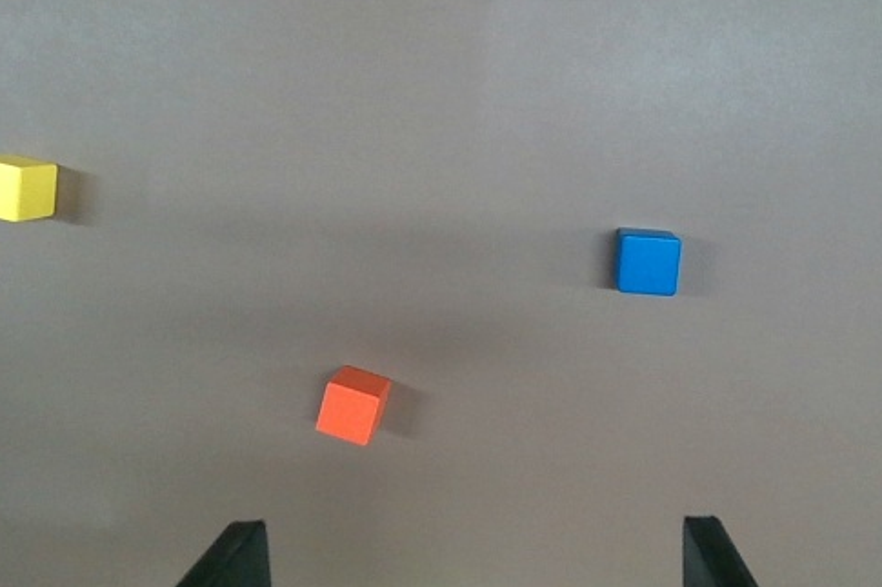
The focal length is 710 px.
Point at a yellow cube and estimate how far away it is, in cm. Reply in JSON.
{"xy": [6, 188], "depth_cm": 60.7}
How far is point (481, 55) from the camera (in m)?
0.614
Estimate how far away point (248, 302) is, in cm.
67.0
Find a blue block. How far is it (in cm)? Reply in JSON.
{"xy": [646, 253], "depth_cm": 59.2}
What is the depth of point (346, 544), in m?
0.716
